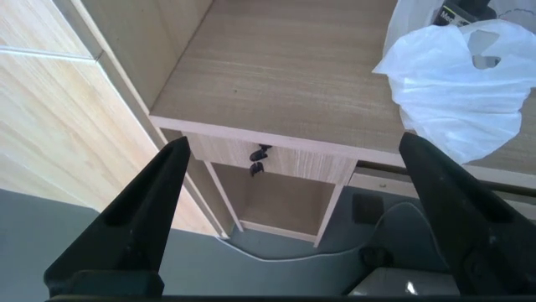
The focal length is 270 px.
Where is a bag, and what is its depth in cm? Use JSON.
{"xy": [461, 70], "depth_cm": 29.5}
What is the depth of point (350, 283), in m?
0.950
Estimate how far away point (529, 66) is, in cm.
30.4
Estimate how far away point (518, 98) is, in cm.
31.1
